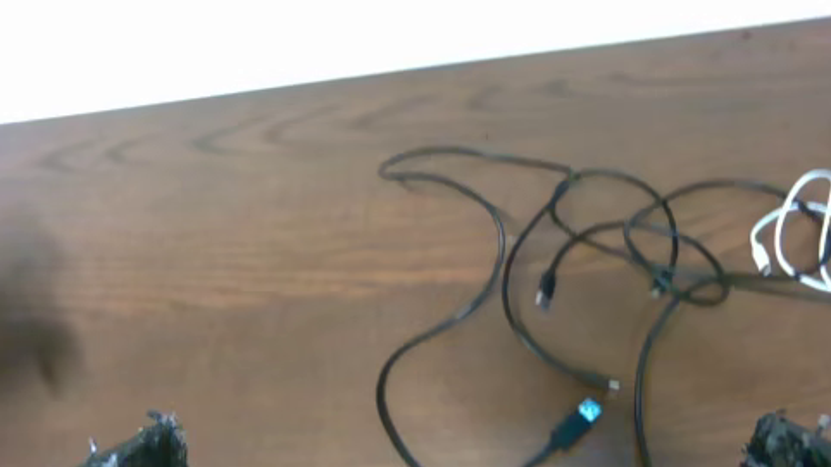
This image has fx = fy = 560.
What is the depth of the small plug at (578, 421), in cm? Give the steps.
Physical span ≈ 4.3 cm
Opposite edges: (554, 446), (597, 404)
Span in pixels = sqrt((597 - 554)^2 + (446 - 404)^2) = 60 px
Distance = focal length * physical span / span in pixels = 560 * 4.3 / 60 = 40.1 cm
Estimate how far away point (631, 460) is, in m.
0.374
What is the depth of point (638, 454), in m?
0.376
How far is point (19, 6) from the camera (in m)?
0.628
